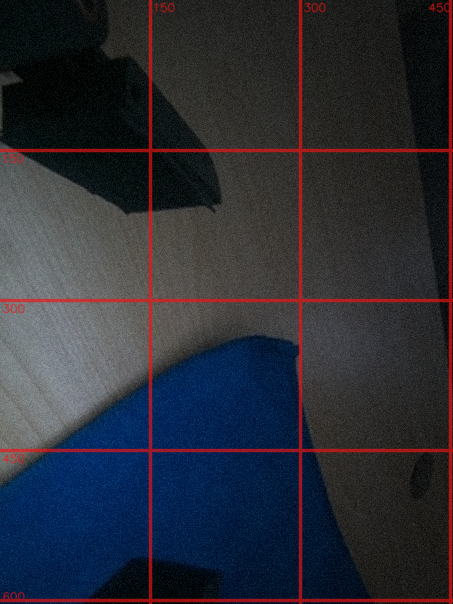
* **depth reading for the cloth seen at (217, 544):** 228 millimeters
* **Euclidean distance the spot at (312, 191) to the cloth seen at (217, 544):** 225 millimeters
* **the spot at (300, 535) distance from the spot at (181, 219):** 230 millimeters
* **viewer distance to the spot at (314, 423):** 284 millimeters
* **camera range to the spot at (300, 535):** 277 millimeters
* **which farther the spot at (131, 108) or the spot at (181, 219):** the spot at (181, 219)
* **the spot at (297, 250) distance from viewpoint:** 263 millimeters
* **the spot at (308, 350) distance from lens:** 276 millimeters
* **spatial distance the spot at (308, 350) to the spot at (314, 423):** 55 millimeters
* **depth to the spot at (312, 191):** 270 millimeters
